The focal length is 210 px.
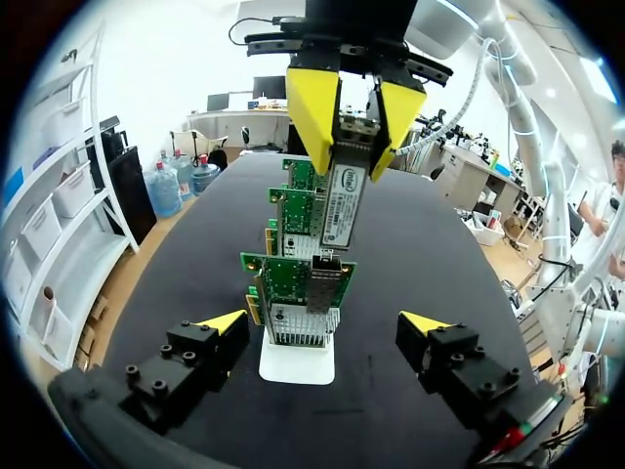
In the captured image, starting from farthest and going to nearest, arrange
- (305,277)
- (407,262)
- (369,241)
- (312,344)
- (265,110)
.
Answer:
1. (265,110)
2. (369,241)
3. (407,262)
4. (312,344)
5. (305,277)

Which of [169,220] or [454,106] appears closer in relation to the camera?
[169,220]

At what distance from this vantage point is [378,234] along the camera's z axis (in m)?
0.385

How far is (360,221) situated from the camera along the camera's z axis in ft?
1.342

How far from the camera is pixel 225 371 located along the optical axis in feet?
0.227

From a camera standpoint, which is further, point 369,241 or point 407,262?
point 369,241

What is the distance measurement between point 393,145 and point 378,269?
0.260 m

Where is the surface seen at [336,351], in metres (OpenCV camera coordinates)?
(0.016, 0.128, 0.210)

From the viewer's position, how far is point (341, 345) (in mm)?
216

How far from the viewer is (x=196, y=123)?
213.0 cm

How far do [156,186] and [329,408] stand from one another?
1.856 meters

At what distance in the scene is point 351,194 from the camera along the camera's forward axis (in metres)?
0.093

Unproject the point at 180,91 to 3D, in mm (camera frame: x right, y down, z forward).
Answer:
(-1710, -1776, 1529)

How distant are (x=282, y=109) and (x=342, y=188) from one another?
2.421m

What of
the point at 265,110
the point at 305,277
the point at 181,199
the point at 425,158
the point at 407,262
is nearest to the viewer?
the point at 305,277

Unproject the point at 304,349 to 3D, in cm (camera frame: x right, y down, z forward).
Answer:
(-2.0, 12.2, 20.4)

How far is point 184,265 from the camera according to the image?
0.265m

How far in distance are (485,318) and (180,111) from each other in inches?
118.42

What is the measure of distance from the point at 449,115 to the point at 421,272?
3121 millimetres

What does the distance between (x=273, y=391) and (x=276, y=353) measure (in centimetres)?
4.5

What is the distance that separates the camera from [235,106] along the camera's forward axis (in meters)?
2.125

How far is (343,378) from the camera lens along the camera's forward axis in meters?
0.185

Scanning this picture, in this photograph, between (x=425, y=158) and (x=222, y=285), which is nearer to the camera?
(x=222, y=285)
